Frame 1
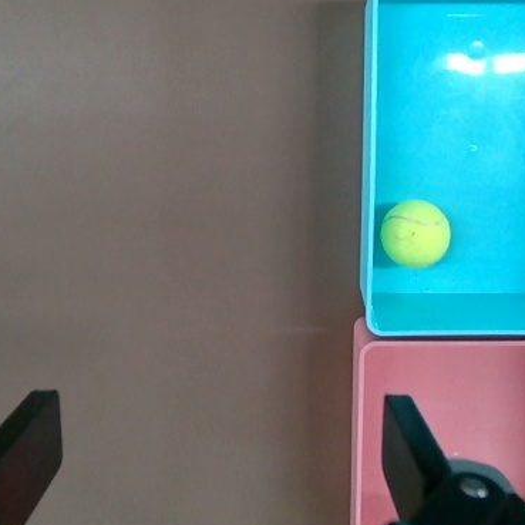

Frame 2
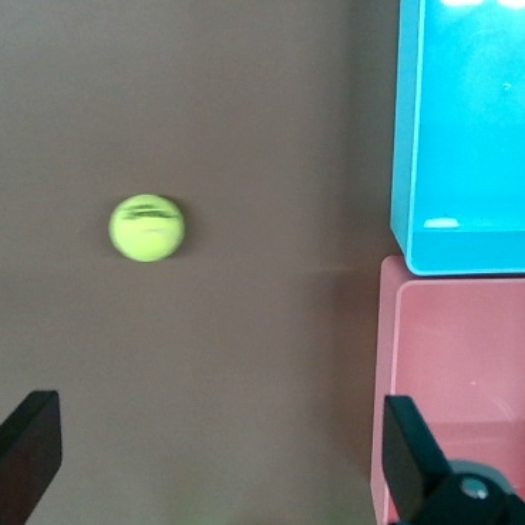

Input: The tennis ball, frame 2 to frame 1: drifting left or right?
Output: right
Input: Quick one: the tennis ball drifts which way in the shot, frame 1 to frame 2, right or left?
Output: left
